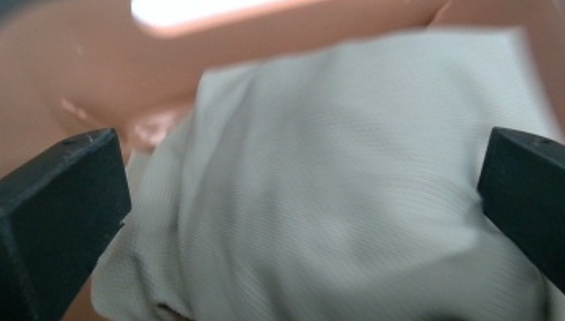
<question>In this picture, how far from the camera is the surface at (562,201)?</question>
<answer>5.7 centimetres.</answer>
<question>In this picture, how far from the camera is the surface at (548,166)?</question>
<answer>5.9 centimetres.</answer>
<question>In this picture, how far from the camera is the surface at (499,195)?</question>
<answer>7.1 centimetres.</answer>
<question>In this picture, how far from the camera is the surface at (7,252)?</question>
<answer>4.7 centimetres.</answer>
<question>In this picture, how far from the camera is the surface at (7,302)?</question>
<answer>5.0 centimetres.</answer>
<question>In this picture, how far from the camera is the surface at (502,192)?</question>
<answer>7.0 centimetres.</answer>
